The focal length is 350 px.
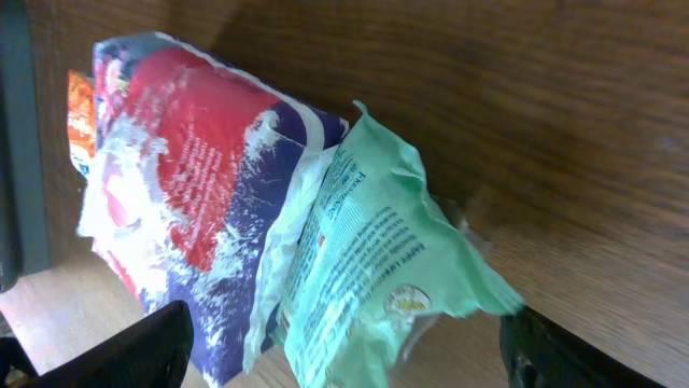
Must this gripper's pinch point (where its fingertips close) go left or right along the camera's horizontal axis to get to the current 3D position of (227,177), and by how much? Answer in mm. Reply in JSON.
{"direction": "left", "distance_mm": 39}

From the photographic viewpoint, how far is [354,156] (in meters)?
0.121

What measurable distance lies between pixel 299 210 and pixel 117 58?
0.113 metres

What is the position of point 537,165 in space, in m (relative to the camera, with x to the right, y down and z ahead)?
(0.068, -0.009, 0.120)

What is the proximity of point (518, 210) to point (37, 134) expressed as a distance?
498 mm

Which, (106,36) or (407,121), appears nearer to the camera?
(407,121)

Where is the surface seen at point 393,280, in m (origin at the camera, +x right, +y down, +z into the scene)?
(0.016, 0.026, 0.104)

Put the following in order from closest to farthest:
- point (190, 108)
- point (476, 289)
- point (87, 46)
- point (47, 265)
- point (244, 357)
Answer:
point (476, 289) < point (190, 108) < point (244, 357) < point (87, 46) < point (47, 265)

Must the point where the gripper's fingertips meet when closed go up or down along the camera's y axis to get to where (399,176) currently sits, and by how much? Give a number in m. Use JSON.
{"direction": "up", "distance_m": 0.040}

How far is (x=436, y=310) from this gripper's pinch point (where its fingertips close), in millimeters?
27

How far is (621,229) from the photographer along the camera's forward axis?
4.30 inches

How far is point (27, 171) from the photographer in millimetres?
393

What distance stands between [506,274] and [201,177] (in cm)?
11.8

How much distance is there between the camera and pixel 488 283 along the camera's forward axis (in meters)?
0.094

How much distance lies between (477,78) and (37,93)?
47.1 cm

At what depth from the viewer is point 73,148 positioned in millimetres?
271

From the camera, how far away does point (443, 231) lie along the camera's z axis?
4.01 inches

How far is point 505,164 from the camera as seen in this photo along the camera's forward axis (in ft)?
0.413

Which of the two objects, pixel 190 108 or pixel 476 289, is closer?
pixel 476 289

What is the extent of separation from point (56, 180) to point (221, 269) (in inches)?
14.71

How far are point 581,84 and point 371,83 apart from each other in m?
0.077

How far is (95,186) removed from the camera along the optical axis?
169 mm

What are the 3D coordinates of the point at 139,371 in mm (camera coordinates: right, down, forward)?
(-42, 37, 73)

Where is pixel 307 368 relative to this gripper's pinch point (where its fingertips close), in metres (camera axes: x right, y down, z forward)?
(-0.012, 0.030, 0.034)

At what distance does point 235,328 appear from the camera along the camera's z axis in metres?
0.152

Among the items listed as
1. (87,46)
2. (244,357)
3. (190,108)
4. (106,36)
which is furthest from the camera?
(87,46)

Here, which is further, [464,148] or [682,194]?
[464,148]
